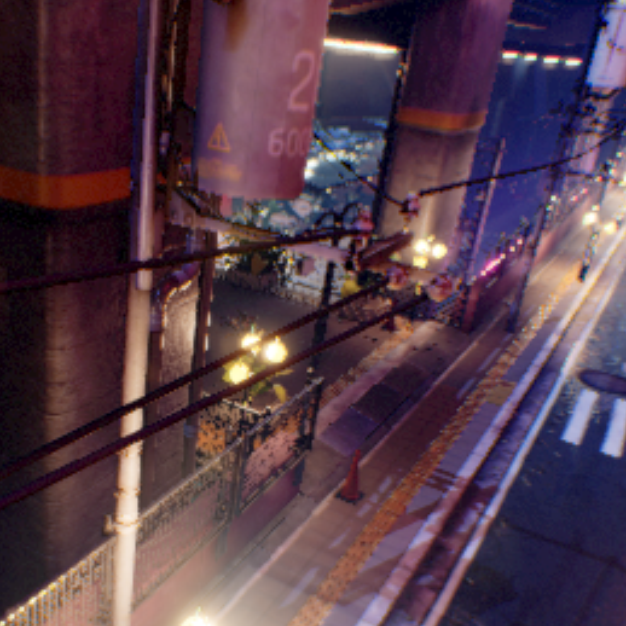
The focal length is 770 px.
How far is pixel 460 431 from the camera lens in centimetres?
1524

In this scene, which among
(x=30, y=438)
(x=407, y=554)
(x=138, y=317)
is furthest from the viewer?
(x=407, y=554)

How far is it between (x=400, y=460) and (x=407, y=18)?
39.2 feet

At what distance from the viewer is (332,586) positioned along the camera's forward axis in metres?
10.1

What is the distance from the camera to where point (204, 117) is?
5.20 meters

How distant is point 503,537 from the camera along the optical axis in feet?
40.5

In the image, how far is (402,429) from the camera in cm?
1497

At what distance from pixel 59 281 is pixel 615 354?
20997mm

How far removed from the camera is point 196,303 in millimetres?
10270

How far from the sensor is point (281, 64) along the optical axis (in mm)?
4996

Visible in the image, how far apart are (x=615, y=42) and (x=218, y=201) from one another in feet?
39.2

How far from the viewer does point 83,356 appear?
8.53 metres

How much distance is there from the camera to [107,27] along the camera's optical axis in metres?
7.59

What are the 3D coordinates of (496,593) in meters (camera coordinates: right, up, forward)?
(2.56, -4.02, 10.95)

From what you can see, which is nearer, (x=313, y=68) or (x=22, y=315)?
(x=313, y=68)

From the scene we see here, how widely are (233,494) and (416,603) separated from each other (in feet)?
10.5

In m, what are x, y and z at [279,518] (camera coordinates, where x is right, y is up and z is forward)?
(-0.54, -3.12, 11.35)

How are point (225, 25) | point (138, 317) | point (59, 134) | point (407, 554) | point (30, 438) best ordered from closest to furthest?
point (225, 25)
point (138, 317)
point (59, 134)
point (30, 438)
point (407, 554)

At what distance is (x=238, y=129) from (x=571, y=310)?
20707 mm

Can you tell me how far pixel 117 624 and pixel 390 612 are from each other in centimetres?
424

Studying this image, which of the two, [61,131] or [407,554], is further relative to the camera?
[407,554]

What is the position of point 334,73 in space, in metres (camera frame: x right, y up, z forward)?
(1.23, 18.33, 64.31)

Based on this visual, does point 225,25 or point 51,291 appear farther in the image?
point 51,291
